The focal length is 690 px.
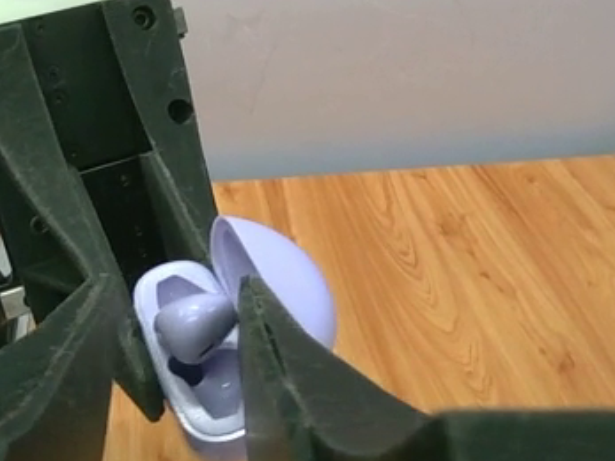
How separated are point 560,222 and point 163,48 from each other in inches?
25.71

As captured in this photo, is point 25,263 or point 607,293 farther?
point 607,293

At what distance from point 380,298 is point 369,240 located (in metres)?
0.08

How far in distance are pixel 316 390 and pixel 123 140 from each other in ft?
0.51

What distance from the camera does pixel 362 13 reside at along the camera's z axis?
0.72m

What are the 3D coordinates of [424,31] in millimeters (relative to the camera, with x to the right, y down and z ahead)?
(123, -214, 753)

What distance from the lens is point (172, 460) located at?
522 millimetres

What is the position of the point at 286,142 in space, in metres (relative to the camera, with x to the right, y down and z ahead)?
(-0.026, -0.102, 0.807)

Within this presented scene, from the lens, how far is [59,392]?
0.301 feet

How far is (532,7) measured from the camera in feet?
2.50

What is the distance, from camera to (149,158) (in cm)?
19.7

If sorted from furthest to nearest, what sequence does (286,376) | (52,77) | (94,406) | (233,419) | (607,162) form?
(607,162), (52,77), (233,419), (94,406), (286,376)

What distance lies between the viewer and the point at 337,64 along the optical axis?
0.76 metres

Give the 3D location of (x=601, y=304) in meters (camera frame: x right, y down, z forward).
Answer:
(0.273, 0.068, 0.691)

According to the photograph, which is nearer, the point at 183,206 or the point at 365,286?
the point at 183,206

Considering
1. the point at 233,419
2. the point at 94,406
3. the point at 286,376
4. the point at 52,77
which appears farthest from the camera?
the point at 52,77

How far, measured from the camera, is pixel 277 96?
0.77 metres

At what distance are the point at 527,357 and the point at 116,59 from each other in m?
0.52

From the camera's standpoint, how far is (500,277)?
70.6 centimetres

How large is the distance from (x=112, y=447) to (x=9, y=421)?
489mm

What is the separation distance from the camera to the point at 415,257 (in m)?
0.72

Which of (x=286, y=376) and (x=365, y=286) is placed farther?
(x=365, y=286)

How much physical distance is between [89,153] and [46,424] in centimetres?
14.7
